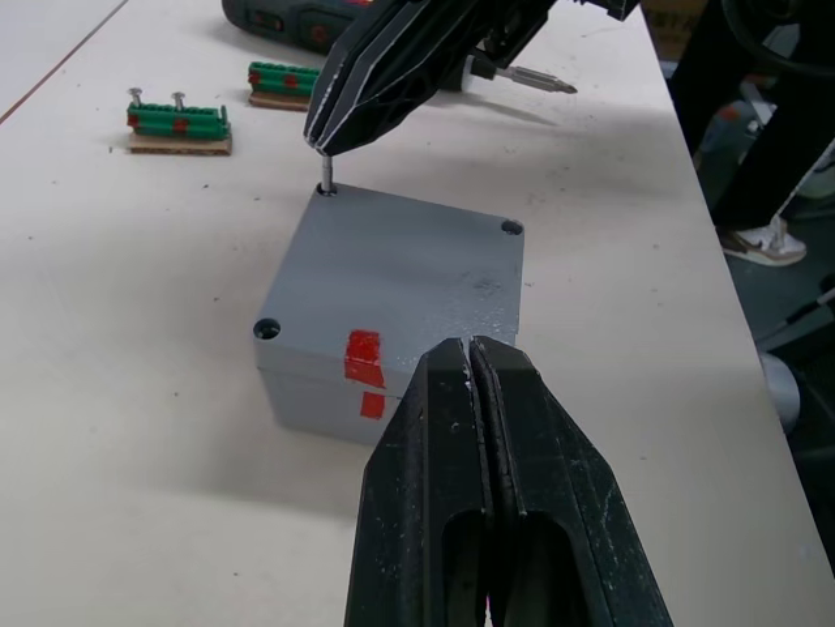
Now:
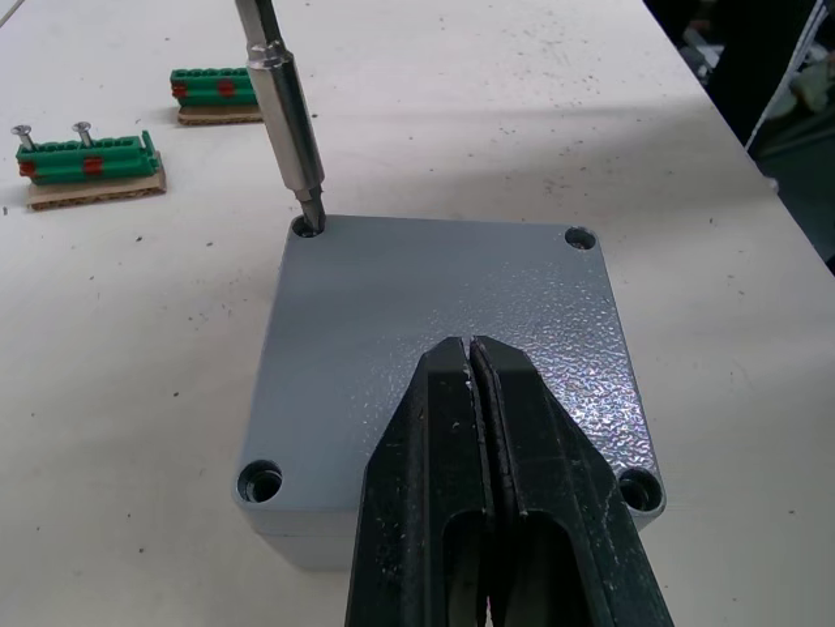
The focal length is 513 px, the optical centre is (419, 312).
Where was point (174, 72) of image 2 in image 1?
[252, 63]
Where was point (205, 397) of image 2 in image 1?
[235, 304]
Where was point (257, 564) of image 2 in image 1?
[251, 415]
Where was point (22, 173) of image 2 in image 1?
[129, 123]
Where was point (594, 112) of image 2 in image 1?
[584, 146]
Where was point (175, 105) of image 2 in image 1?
[248, 88]
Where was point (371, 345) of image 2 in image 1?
[350, 268]
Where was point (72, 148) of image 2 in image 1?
[167, 110]
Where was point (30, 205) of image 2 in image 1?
[129, 148]
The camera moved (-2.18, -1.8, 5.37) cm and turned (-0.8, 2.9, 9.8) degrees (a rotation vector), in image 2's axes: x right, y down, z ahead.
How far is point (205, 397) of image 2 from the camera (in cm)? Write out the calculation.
In image 1: (235, 304)
Lens distortion: small
Corrected for the turn = (235, 304) rotated by (0.8, -2.9, -9.8) degrees = (206, 331)
Parallax in y = 331 - 397 = -66 px
Pixels from centre = 331 - 312 = 19 px
Depth = (focal length * move down - pixels from centre * move ahead) / parallax = (513 * (-1.8) - 19 * 5.37) / (-66) = (-923.4 - 102.03) / (-66) = -1025.43 / (-66) = 15.5 cm
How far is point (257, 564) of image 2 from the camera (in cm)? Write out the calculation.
In image 1: (251, 415)
Lens distortion: small
Corrected for the turn = (251, 415) rotated by (0.8, -2.9, -9.8) degrees = (242, 439)
Parallax in y = 439 - 564 = -125 px
Pixels from centre = 439 - 312 = 127 px
Depth = (focal length * move down - pixels from centre * move ahead) / parallax = (513 * (-1.8) - 127 * 5.37) / (-125) = (-923.4 - 681.99) / (-125) = -1605.39 / (-125) = 12.8 cm
